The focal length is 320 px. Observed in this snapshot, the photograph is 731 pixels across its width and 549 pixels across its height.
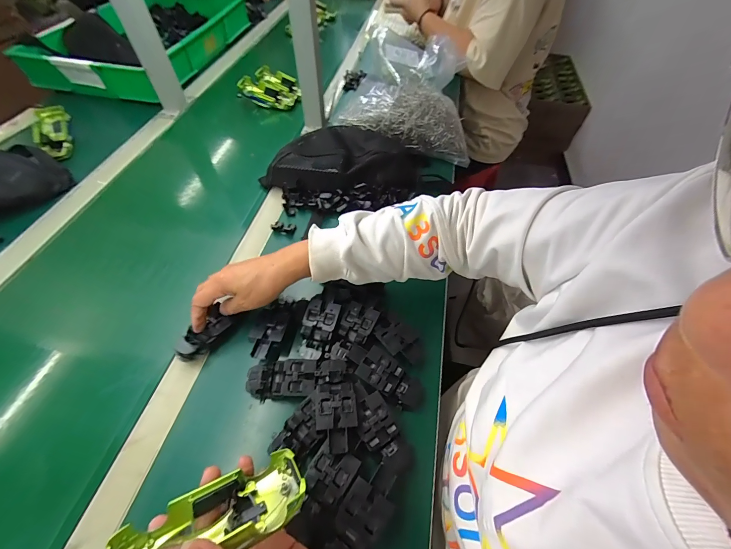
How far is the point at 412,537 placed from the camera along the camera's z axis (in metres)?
0.303

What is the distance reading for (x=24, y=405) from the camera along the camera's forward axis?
1.223 ft

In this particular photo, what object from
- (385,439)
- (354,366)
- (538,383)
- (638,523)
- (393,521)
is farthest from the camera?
(354,366)

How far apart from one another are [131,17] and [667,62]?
1490mm

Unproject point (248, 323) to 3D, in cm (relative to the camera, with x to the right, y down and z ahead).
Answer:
(-16.2, 6.8, 43.7)

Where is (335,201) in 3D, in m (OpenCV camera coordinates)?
(-0.055, -0.131, 0.566)

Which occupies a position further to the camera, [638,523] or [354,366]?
[354,366]

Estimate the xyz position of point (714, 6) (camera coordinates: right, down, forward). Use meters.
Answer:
(0.982, -0.753, 0.889)

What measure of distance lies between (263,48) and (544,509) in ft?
4.753

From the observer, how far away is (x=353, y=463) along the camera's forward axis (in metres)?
0.326

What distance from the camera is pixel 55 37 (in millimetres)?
813

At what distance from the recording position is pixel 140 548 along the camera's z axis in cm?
22.7

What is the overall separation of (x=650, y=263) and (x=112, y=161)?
2.791 feet

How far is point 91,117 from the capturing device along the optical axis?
786 millimetres

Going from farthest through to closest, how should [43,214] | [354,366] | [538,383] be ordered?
[43,214]
[354,366]
[538,383]

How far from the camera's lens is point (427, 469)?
0.343m

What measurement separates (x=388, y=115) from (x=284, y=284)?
41.9 centimetres

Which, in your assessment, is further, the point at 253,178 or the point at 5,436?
the point at 253,178

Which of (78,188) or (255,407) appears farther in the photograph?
(78,188)

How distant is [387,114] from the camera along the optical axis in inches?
23.94

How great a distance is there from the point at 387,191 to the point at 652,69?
1.125 m

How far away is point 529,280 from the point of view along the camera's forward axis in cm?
30.4

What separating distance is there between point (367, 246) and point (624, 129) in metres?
1.499
